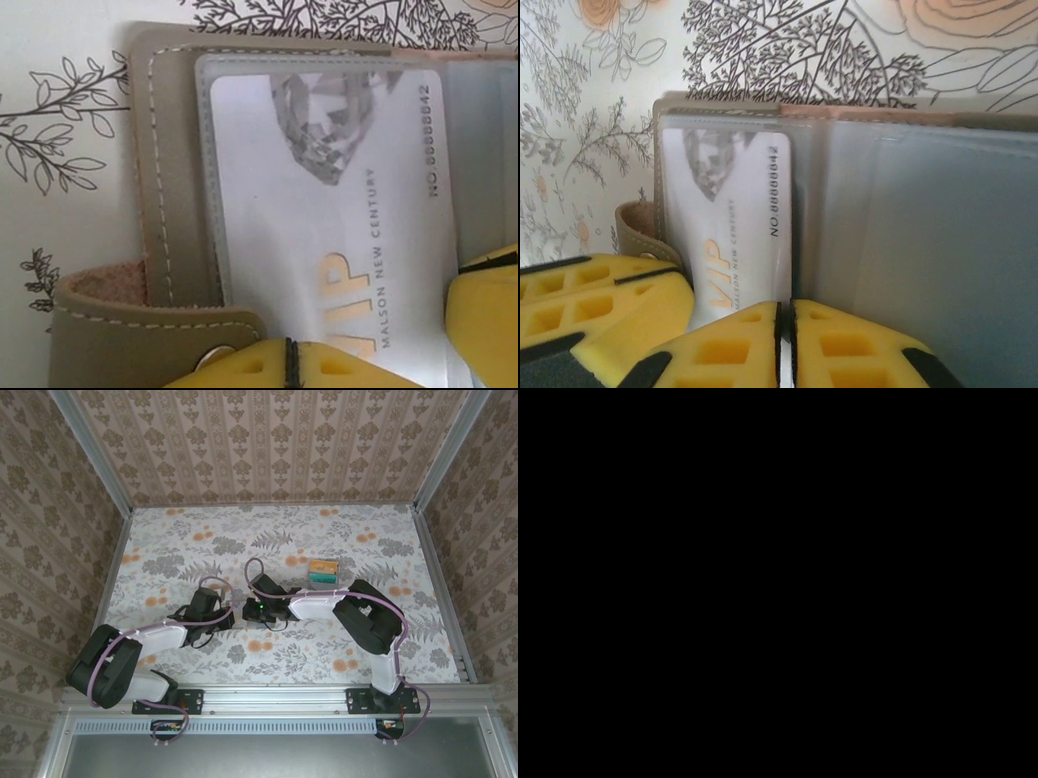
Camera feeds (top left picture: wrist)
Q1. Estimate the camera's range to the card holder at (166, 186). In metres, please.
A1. about 0.093 metres

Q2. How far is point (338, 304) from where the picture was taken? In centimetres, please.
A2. about 10.1 centimetres

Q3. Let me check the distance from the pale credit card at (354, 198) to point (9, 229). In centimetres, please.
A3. about 6.5 centimetres

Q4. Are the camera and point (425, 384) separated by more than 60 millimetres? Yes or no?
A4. yes

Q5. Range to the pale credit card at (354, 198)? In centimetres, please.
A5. about 10.4 centimetres

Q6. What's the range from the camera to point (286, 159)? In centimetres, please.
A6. about 9.9 centimetres

